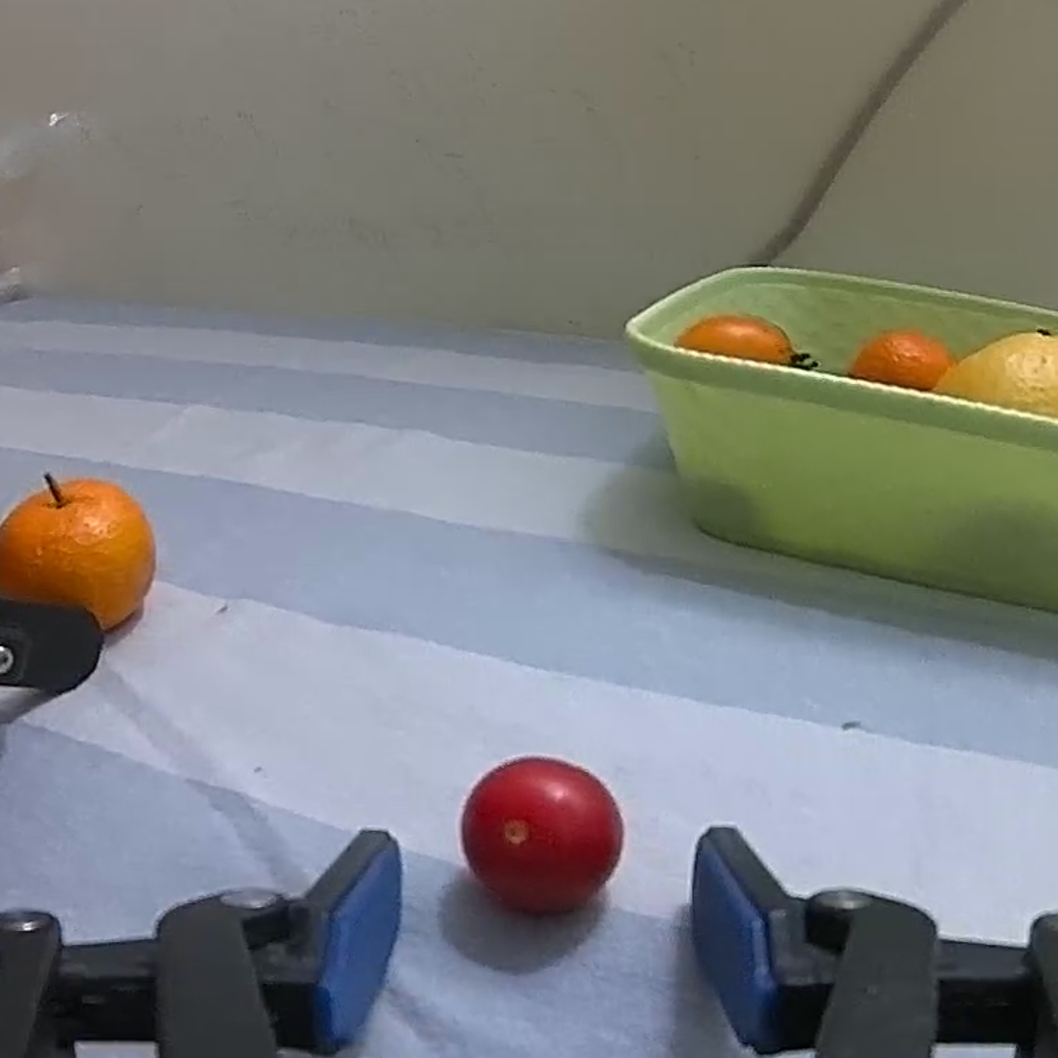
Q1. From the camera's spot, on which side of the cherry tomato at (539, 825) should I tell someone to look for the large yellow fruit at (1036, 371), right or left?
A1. Right.

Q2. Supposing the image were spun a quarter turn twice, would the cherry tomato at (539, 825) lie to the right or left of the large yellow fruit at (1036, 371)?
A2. Right.

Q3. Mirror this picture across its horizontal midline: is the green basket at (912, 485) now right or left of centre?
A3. Right.

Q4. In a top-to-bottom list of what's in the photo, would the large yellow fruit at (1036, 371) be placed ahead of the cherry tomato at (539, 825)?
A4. Yes.

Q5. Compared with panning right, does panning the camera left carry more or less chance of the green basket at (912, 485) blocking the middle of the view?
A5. Less.

